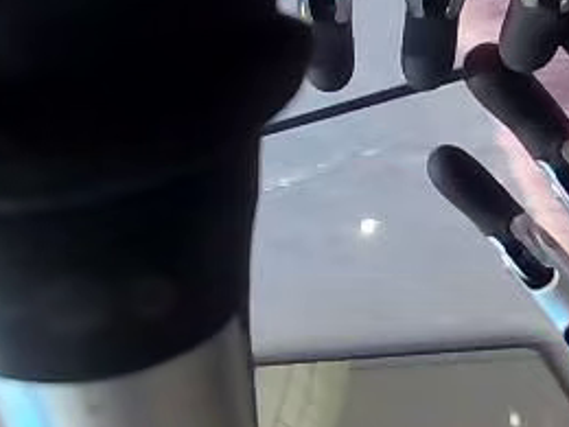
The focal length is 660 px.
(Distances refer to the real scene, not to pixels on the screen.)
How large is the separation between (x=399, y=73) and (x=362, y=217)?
107mm

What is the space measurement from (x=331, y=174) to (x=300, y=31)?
0.890ft

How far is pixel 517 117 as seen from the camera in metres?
0.186

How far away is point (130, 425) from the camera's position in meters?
0.082

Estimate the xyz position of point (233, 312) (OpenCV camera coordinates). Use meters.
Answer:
(-0.006, 0.012, 0.080)

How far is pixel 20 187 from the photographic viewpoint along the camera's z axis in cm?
6.3

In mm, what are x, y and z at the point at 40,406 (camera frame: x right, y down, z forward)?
(-30, 24, 81)

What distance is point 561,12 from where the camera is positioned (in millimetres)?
166

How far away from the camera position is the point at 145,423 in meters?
0.082

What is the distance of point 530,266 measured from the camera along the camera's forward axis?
0.190 meters

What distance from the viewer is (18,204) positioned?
65 millimetres

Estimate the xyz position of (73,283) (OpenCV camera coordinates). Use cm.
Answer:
(-2.2, 0.7, 7.1)

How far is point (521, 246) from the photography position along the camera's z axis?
0.190m

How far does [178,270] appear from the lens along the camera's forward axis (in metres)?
0.073
